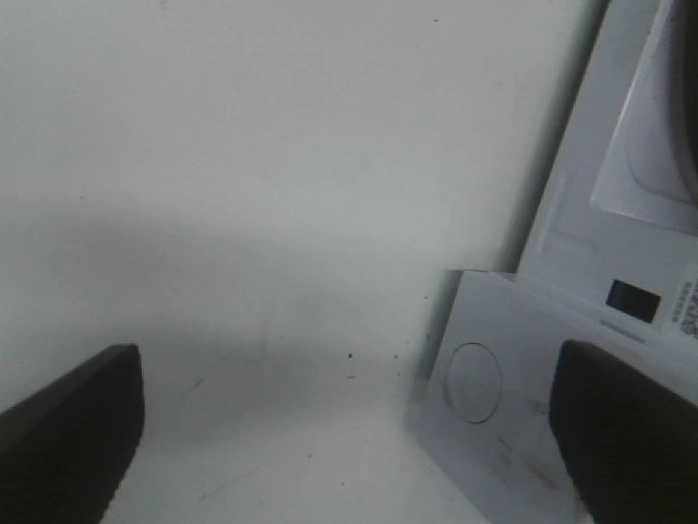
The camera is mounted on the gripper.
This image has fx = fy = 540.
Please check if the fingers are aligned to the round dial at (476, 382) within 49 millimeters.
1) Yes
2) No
2)

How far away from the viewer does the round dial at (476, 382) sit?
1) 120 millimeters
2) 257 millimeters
2)

